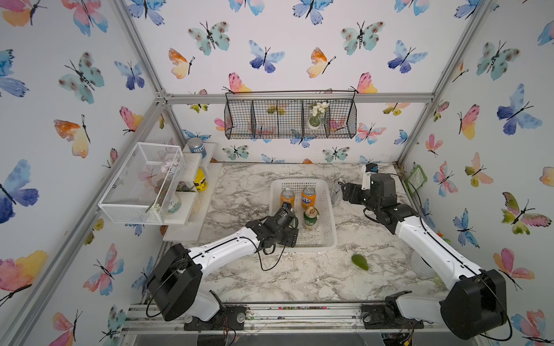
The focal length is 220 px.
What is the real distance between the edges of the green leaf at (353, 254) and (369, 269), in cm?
7.6
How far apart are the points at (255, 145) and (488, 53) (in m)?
0.97
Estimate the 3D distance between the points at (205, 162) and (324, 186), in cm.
57.1
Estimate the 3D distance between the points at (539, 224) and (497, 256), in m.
0.17
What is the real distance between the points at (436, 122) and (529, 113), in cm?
39.9
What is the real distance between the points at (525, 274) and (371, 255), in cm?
43.1
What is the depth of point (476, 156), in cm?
76.0
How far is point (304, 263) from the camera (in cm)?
87.8
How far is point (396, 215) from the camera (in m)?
0.58
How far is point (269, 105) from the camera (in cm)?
96.0
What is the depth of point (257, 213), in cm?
103.0
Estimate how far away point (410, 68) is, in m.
0.88
